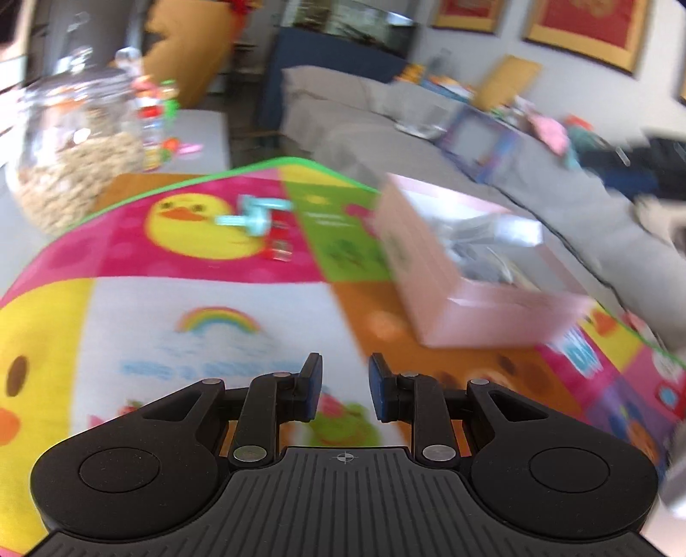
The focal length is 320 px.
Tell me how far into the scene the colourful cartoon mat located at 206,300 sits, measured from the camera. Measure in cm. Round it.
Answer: around 21cm
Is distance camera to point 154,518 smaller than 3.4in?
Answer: yes
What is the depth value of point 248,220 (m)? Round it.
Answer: around 0.28m
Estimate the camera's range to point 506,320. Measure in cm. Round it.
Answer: around 24cm
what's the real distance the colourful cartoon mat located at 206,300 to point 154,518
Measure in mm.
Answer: around 188mm
